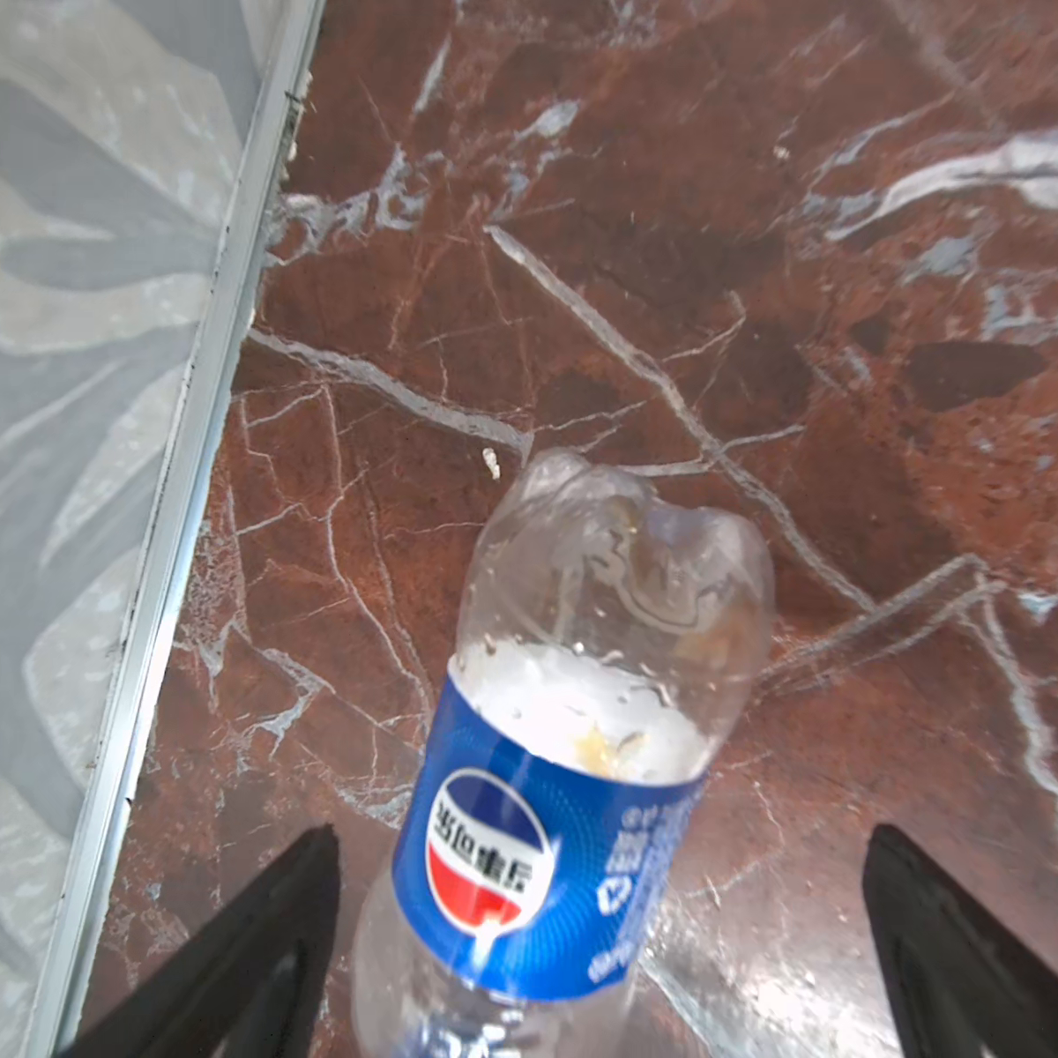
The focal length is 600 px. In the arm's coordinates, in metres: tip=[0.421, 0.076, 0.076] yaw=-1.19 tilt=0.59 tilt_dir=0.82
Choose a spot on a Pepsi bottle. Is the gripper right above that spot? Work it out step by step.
Pepsi bottle: pixel (561, 759)
Spot straight below the gripper: (609, 843)
Error right in the picture ≈ -0.007 m
Error up in the picture ≈ 0.015 m
Picture right, in the arm's axes = (cos(yaw), sin(yaw)) = (cos(-1.19), sin(-1.19)) = (0.372, -0.928)
Picture up, in the arm's axes = (-sin(yaw), cos(yaw)) = (0.928, 0.372)
Move = error right * picture right + error up * picture up = -0.007 * (0.372, -0.928) + 0.015 * (0.928, 0.372) = (0.011, 0.012) m
Target = tip + move = (0.421, 0.076) + (0.011, 0.012) = (0.432, 0.088) m
Length of the move = sqrt(0.011^2 + 0.012^2) = 0.016 m
Lined up (within 0.02 m)? 0.016 < 0.02, so yes
